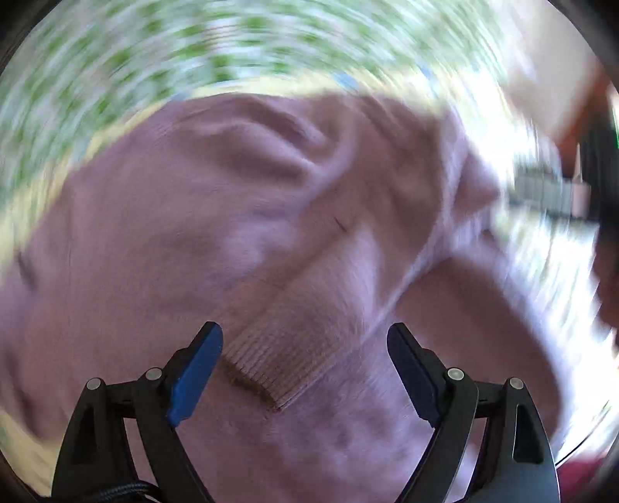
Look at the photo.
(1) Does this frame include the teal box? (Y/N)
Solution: N.
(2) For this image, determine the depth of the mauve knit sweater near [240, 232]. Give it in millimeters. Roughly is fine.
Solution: Somewhere near 149 millimetres.
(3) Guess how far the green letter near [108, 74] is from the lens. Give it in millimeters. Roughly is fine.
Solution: I can't spot any green letter.
